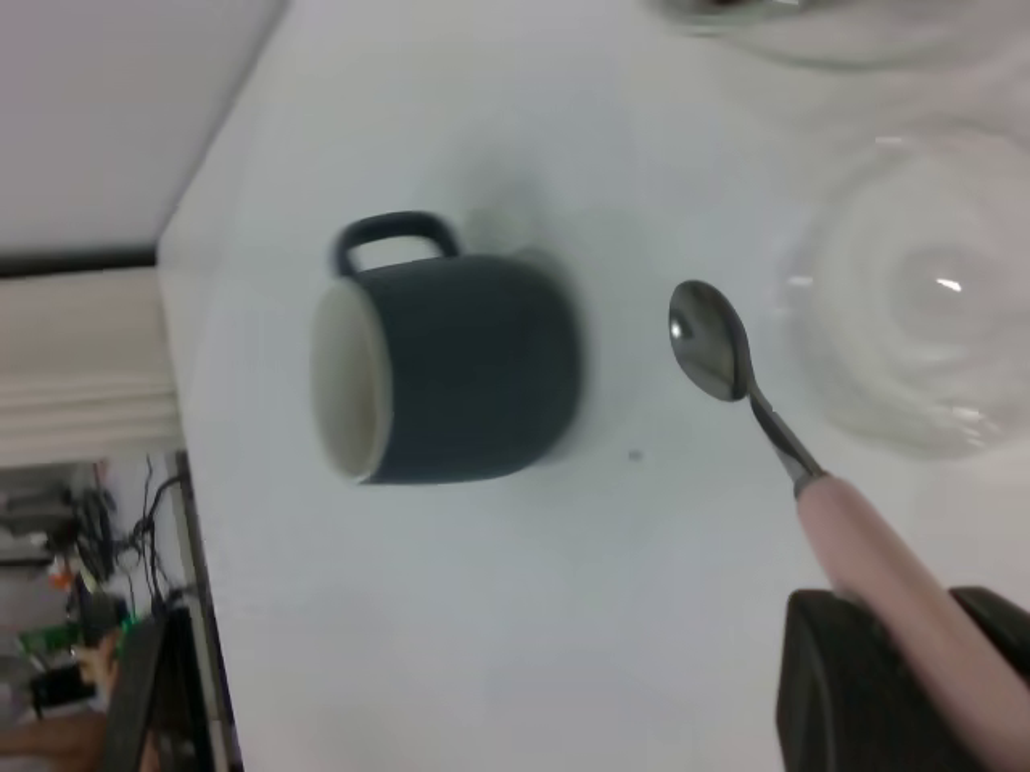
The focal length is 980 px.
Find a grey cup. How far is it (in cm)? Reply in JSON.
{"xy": [448, 369], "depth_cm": 35.1}
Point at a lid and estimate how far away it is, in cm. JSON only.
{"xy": [918, 306], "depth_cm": 26.1}
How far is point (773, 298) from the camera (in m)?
0.302
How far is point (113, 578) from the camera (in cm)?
182.8
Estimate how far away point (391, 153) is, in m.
0.510
